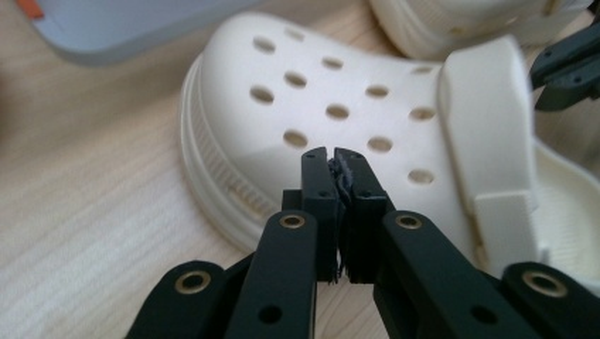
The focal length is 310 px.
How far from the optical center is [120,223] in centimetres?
14.6

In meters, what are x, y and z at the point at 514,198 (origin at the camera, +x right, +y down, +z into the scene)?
(0.076, 0.010, 0.108)

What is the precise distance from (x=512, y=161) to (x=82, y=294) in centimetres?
18.5

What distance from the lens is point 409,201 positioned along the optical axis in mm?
116

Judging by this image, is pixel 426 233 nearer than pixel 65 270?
Yes

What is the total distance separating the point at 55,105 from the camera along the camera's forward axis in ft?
0.52

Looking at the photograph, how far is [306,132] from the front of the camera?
0.405ft

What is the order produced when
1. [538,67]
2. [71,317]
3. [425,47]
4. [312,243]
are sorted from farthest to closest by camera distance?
1. [425,47]
2. [538,67]
3. [71,317]
4. [312,243]

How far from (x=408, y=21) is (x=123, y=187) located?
0.22 metres

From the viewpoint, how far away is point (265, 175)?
118 mm

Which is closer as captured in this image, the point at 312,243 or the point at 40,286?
the point at 312,243

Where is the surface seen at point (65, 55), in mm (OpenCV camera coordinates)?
(-126, -61, 164)

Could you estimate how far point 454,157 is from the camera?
12.1cm

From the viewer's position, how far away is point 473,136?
0.417 feet

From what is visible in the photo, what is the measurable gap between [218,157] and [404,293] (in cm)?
8.7

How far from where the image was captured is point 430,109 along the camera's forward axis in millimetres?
132

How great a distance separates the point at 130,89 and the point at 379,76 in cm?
13.7

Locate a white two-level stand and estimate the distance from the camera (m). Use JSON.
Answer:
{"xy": [128, 27], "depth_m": 0.177}
